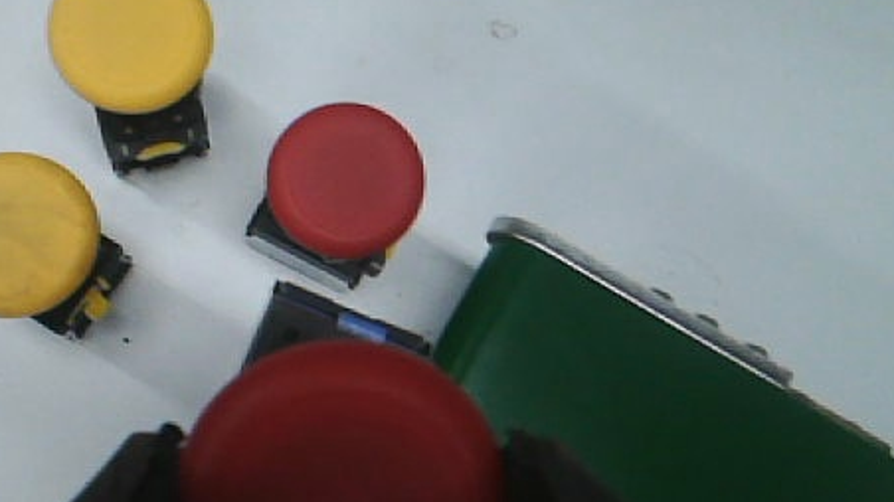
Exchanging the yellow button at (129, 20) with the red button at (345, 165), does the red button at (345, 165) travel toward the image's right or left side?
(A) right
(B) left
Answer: (B)
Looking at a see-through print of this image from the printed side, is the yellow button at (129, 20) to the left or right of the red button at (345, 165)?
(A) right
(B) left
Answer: (B)
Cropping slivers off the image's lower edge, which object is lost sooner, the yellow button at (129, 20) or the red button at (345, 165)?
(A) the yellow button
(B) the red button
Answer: (B)
